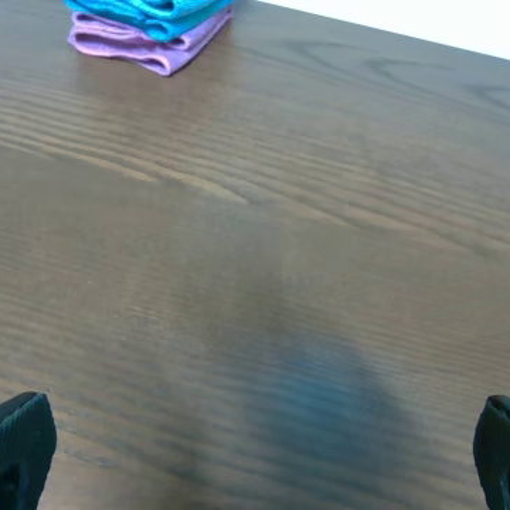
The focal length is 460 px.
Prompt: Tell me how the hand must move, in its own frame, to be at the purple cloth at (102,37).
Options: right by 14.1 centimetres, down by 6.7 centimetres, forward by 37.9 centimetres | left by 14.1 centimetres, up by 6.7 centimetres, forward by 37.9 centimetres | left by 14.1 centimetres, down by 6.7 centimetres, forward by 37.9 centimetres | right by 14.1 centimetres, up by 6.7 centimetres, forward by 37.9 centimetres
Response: left by 14.1 centimetres, up by 6.7 centimetres, forward by 37.9 centimetres

